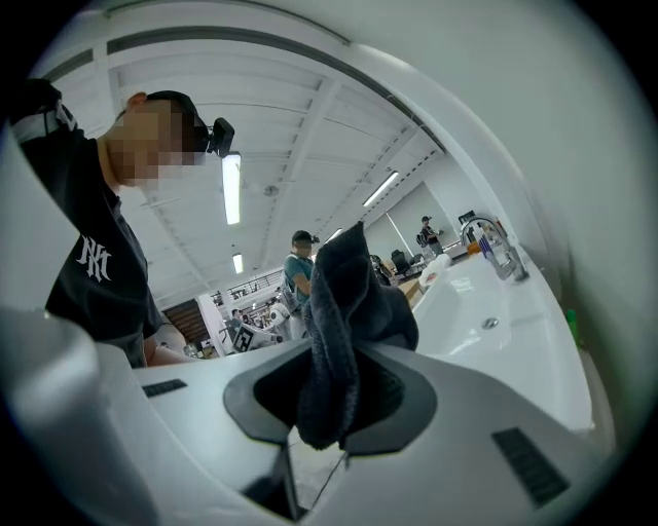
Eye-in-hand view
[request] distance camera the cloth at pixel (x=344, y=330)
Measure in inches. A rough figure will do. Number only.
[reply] 3
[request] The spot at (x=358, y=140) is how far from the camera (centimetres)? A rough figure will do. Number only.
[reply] 216
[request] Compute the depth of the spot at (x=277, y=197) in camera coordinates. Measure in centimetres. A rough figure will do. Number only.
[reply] 260
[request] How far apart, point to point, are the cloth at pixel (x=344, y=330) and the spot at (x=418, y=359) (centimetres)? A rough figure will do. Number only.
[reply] 5
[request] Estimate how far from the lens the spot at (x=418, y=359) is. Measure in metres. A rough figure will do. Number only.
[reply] 0.07
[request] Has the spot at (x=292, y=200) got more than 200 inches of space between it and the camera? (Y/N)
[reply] N
